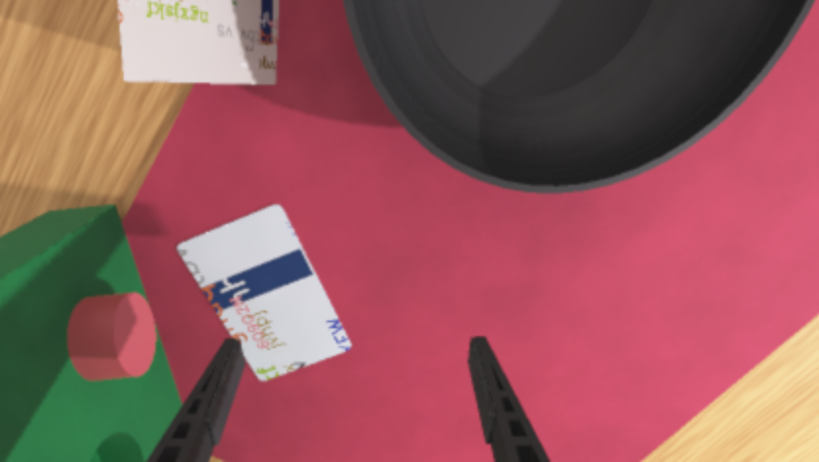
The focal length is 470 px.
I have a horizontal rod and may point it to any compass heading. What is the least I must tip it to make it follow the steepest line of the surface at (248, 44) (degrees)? 61°
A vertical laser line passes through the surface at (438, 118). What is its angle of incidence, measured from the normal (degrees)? 54°
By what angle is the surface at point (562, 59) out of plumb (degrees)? 90°
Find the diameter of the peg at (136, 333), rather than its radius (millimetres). 33 mm
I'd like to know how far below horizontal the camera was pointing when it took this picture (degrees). 69°
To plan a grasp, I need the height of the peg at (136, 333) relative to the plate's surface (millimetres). 17 mm
